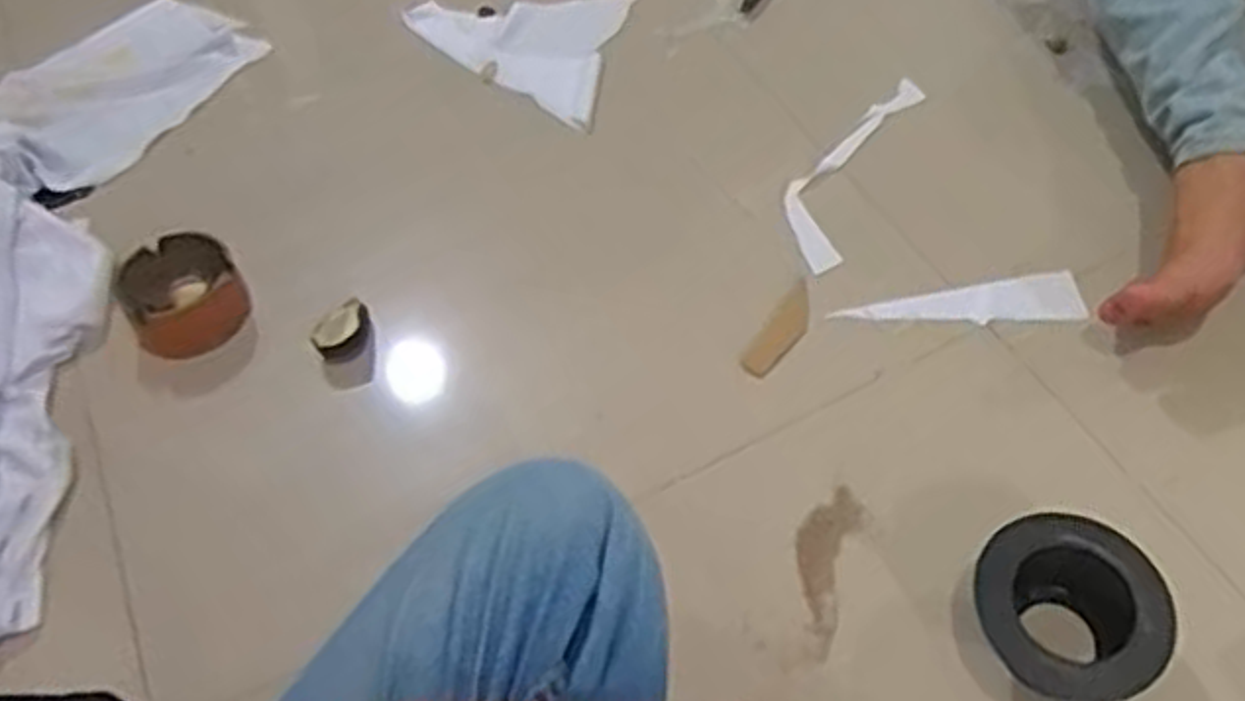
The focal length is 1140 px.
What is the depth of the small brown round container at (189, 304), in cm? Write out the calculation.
Opposite edges: (155, 240), (213, 352)
Actual span ≈ 9.3 cm
Span in pixels = √((213 − 155)² + (352 − 240)²) = 126 px
Depth = focal length × actual span / span in pixels = 1140 × 9.3 / 126 = 84.1 cm
